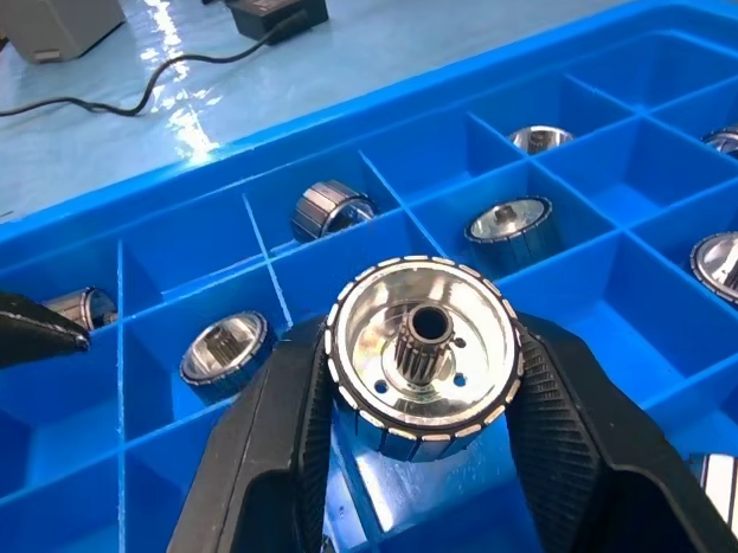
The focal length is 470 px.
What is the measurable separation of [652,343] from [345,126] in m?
0.134

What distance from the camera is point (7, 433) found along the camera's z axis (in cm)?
15.5

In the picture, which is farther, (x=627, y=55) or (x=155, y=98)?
(x=155, y=98)

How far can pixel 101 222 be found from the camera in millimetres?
167

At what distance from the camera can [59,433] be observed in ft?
0.542

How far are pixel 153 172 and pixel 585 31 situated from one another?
7.23 inches

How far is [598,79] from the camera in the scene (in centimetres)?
21.1

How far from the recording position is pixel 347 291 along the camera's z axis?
8.8 centimetres

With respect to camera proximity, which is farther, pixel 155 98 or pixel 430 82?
pixel 155 98

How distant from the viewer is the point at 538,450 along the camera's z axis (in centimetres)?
7.6

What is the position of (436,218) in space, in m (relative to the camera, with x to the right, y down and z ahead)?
(0.025, -0.022, 0.175)

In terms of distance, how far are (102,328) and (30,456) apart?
0.057m

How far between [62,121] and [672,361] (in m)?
0.460

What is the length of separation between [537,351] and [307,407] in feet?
0.128

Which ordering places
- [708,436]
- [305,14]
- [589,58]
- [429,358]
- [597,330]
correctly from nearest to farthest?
[429,358], [708,436], [597,330], [589,58], [305,14]

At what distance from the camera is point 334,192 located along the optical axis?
18.1 cm

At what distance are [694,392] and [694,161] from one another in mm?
96

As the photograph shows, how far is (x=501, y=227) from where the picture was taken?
0.574 ft

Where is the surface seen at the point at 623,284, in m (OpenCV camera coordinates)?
(0.085, 0.003, 0.157)

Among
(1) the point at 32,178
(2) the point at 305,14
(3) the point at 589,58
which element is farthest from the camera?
(2) the point at 305,14

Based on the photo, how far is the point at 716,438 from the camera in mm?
134

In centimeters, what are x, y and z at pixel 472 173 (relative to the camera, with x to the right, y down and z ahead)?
(4.6, -4.7, 21.3)

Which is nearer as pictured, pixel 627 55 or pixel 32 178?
pixel 627 55
